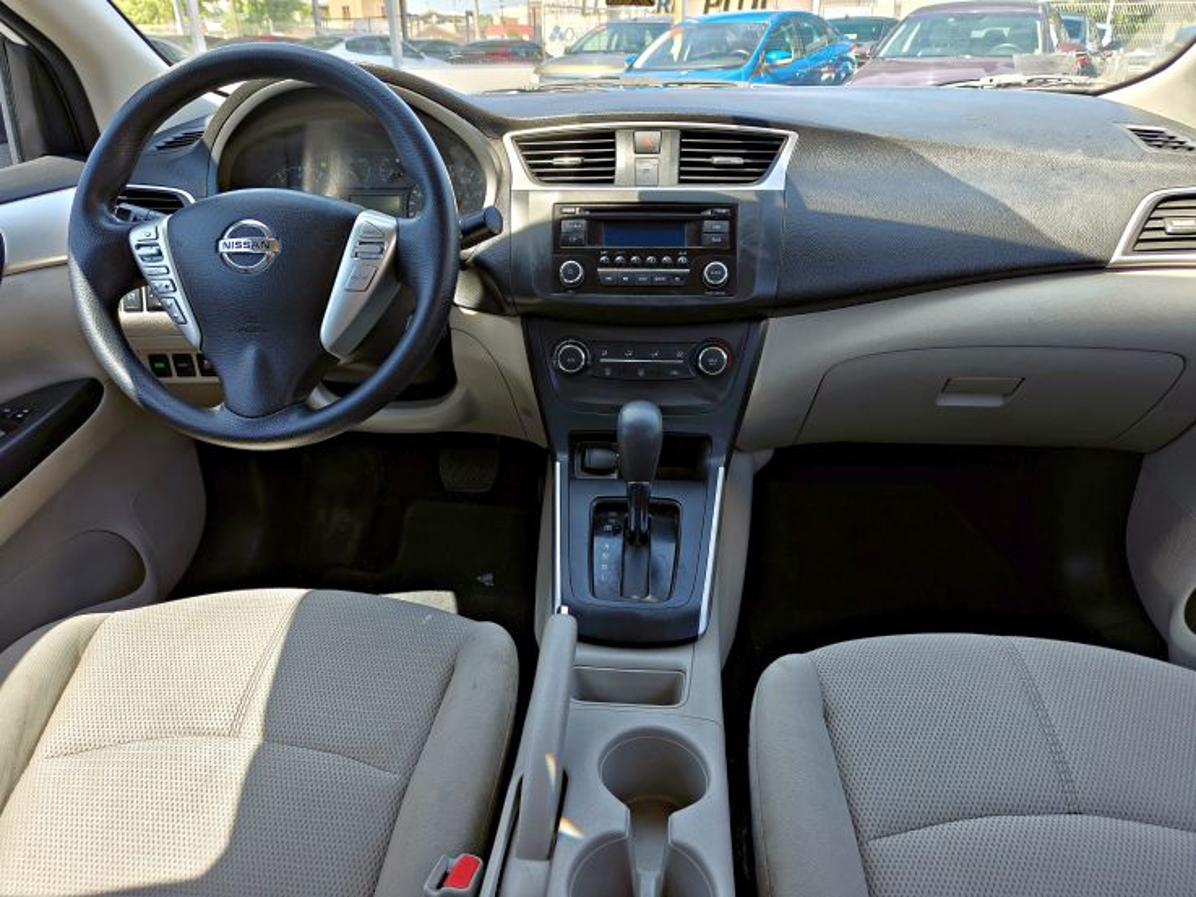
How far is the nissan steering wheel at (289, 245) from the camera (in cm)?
75.6
